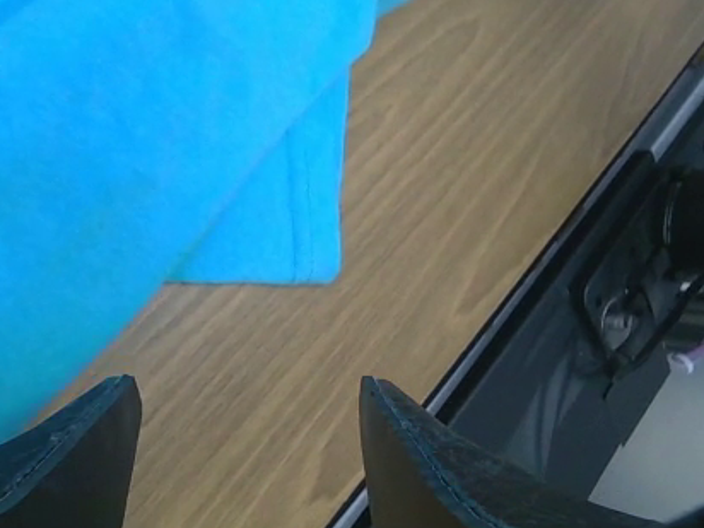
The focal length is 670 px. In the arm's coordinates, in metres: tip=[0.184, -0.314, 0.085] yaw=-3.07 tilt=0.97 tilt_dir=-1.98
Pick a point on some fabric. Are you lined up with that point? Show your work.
Fabric: at (14, 111)
Where the gripper would land if it went straight down: (124, 355)
Error right in the image ≈ -0.036 m
Error up in the image ≈ 0.068 m
Image right, in the arm's axes = (cos(yaw), sin(yaw)) = (cos(-3.07), sin(-3.07)) = (-0.997, -0.072)
Image up, in the arm's axes = (-sin(yaw), cos(yaw)) = (0.072, -0.997)
Move = error right × image right + error up × image up = -0.036 × (-0.997, -0.072) + 0.068 × (0.072, -0.997) = (0.041, -0.065) m
Goal = tip + move = (0.184, -0.314) + (0.041, -0.065) = (0.225, -0.379) m
Distance to move = √(0.041² + (-0.065)²) = 0.077 m
Lined up (within 0.02 m)? 0.077 ≥ 0.02, so no
